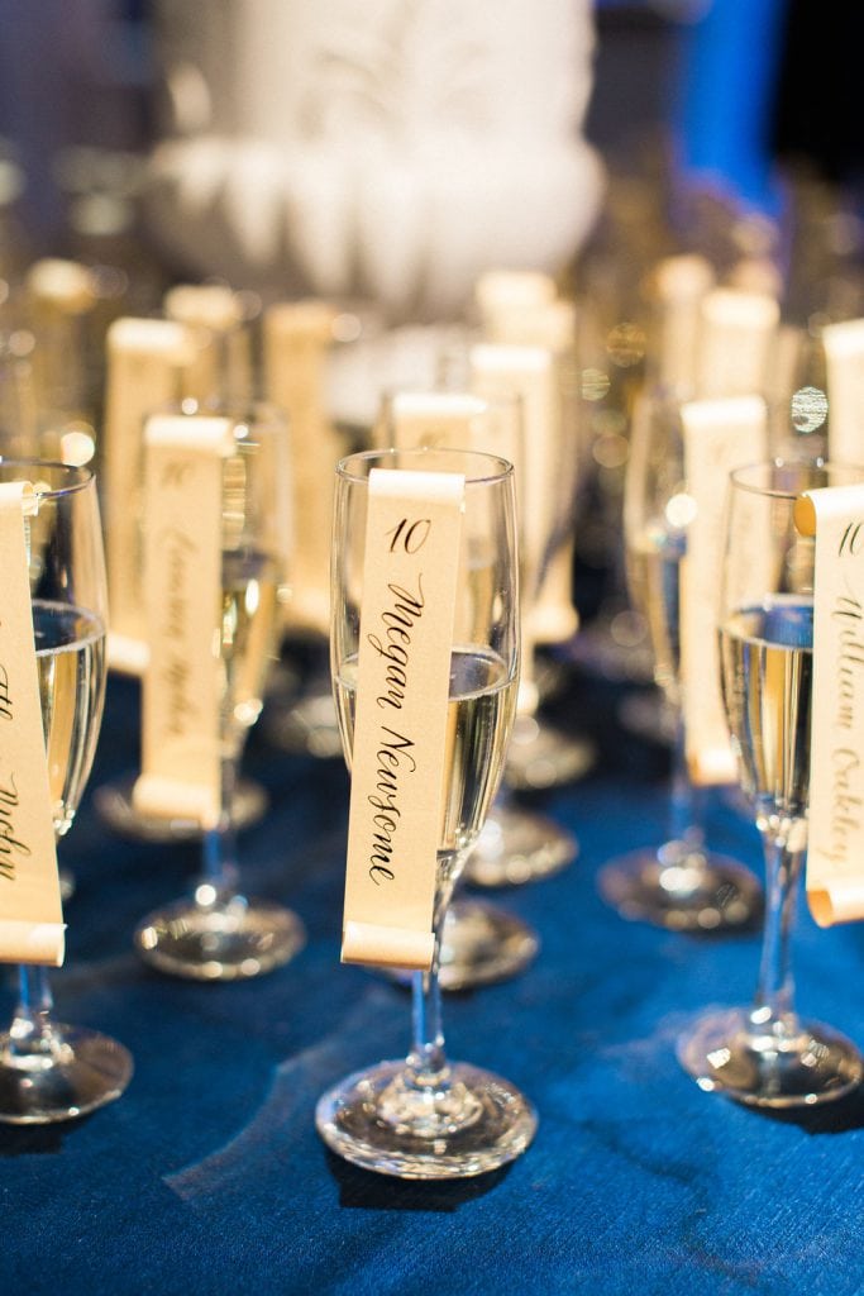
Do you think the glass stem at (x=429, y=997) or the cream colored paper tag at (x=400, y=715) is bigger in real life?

The cream colored paper tag, in real size.

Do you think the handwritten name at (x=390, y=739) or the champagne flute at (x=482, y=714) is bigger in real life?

The champagne flute, in real size.

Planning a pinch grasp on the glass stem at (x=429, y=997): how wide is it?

My estimate is 0.8 cm.

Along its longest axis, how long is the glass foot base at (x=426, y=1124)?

close to 6.8 cm

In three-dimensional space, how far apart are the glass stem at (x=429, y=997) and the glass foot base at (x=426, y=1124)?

About 3.8 cm apart.

